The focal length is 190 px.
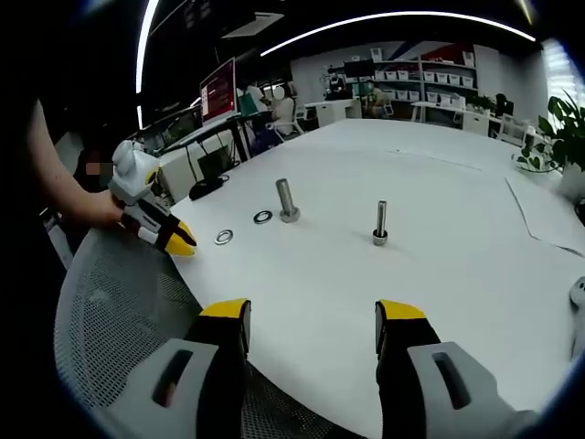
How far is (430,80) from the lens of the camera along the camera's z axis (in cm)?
316.8

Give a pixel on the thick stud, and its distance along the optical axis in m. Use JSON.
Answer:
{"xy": [288, 199], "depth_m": 0.299}

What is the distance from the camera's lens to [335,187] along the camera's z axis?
0.379m

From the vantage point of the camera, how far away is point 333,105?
314.9 cm

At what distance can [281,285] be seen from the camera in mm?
214

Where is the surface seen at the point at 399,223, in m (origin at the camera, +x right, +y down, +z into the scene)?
(0.138, 0.008, 0.259)

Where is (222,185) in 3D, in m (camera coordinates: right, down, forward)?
(-0.247, -0.098, 0.530)

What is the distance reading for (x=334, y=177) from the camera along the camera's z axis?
1.373 ft

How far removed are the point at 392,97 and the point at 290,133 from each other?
3.605 metres

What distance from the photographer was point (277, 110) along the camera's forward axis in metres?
2.364

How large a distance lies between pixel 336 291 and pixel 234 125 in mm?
905

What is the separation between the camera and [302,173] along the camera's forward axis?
18.56 inches

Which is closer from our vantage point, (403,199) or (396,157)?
(403,199)

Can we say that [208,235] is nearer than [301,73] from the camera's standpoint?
Yes

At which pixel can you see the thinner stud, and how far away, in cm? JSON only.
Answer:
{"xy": [379, 223], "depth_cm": 22.3}

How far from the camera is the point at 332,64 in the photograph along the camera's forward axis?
403.2 cm

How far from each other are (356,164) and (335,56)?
552.5 centimetres

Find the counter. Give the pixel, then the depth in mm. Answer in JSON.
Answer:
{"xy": [439, 274], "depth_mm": 176}

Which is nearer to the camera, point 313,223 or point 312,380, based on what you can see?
point 312,380

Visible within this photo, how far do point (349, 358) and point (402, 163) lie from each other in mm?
442
